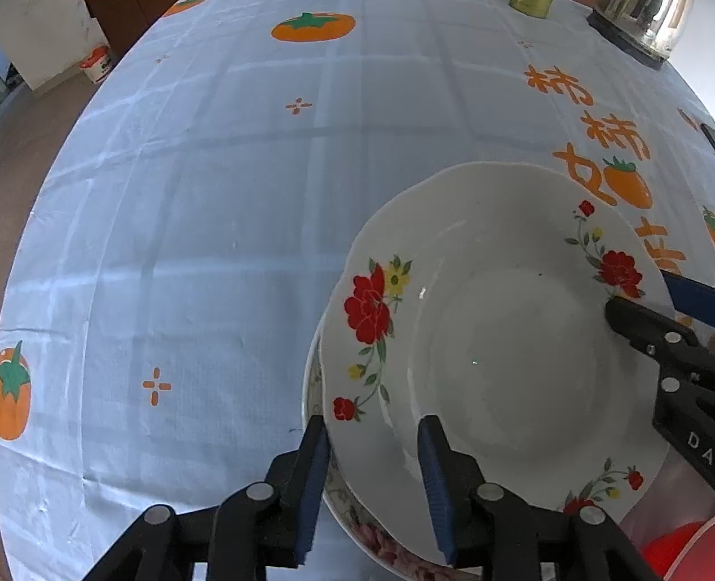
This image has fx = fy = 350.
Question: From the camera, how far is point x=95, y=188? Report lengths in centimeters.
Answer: Approximately 22.5 cm.

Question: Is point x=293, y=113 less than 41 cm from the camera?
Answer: yes

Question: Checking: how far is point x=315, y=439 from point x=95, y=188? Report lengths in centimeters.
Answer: 28.3 cm

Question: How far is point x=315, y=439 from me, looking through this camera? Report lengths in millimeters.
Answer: Looks like 95 mm.

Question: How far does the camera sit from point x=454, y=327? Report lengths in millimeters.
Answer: 150 mm, roughly.

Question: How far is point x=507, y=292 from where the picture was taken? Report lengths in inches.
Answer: 6.0 in or so.

